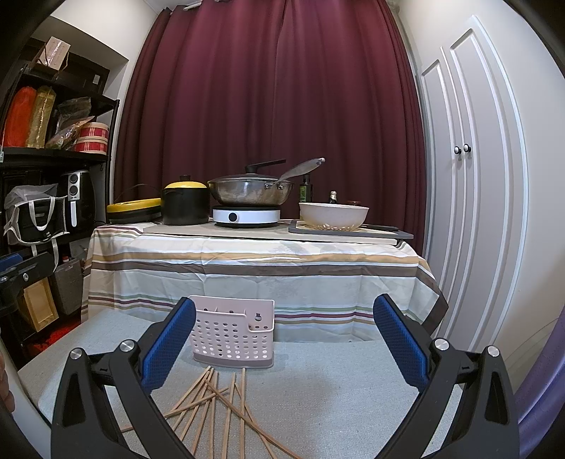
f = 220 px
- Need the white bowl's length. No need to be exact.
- The physical length of the white bowl comes to roughly 211 mm.
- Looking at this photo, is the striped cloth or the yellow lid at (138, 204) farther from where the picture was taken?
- For the striped cloth versus the yellow lid at (138, 204), the deeper object is the yellow lid.
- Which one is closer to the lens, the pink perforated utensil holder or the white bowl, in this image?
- Checking the pink perforated utensil holder against the white bowl, the one with less depth is the pink perforated utensil holder.
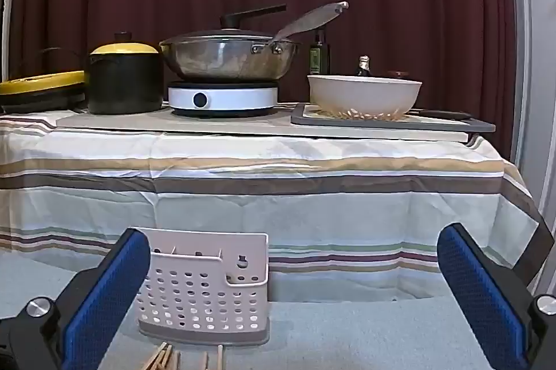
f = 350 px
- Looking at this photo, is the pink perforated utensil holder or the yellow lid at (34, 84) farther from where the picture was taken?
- For the pink perforated utensil holder versus the yellow lid at (34, 84), the deeper object is the yellow lid.
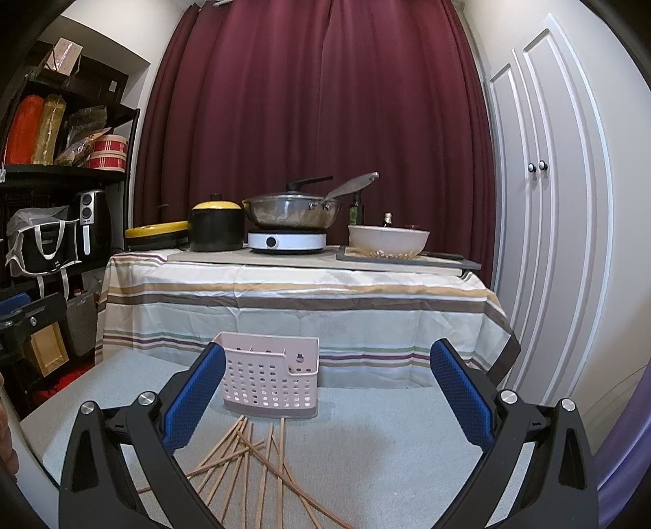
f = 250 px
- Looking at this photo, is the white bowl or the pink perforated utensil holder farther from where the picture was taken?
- For the white bowl versus the pink perforated utensil holder, the deeper object is the white bowl.
